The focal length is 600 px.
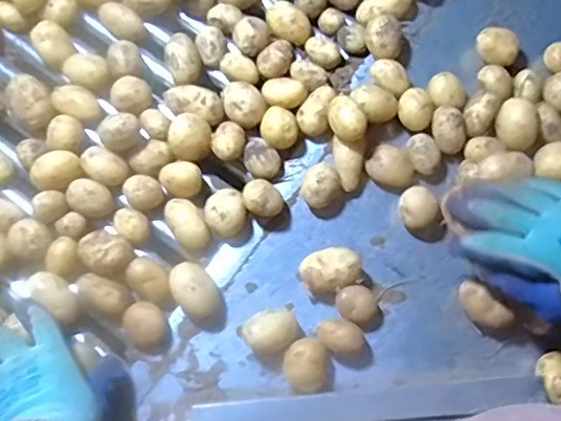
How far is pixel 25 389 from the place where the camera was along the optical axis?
423 mm

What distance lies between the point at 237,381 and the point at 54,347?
6.22 inches

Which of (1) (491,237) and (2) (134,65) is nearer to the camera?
(1) (491,237)

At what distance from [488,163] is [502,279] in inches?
4.18

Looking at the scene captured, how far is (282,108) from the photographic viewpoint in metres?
0.554

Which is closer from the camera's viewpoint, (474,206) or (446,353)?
(474,206)

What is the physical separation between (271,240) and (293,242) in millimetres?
20

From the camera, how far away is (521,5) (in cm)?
61.5

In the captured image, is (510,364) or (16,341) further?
(510,364)

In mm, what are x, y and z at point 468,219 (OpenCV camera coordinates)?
(155, 7, 495)

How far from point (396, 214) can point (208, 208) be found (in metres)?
0.174

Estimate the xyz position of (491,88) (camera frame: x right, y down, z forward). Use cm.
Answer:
(20.1, -11.6, 57.3)

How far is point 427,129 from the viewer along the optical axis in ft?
1.845

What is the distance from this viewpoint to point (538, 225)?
0.456m

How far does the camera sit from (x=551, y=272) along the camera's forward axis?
43.9 cm

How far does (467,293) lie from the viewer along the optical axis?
1.725 feet

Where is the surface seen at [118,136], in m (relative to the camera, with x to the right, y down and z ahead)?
(-0.142, -0.065, 0.529)

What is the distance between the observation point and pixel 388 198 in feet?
1.847

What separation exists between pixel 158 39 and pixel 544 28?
0.390 metres

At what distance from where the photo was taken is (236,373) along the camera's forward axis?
530 mm

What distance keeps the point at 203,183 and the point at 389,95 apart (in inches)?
7.59
